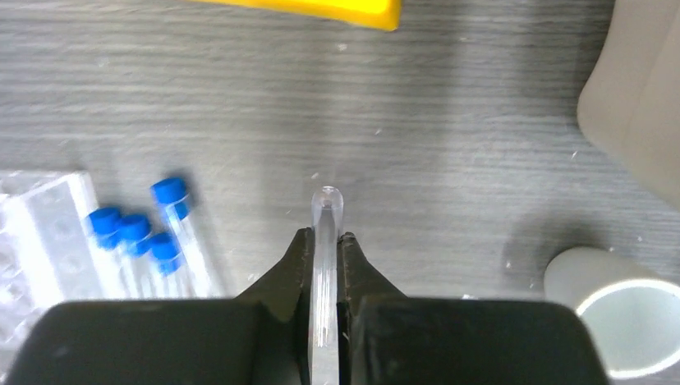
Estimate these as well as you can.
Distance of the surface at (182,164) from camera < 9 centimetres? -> No
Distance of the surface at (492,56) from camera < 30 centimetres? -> Yes
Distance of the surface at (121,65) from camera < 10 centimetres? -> No
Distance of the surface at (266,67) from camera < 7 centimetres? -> No
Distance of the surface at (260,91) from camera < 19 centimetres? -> Yes
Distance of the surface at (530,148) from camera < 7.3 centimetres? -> No
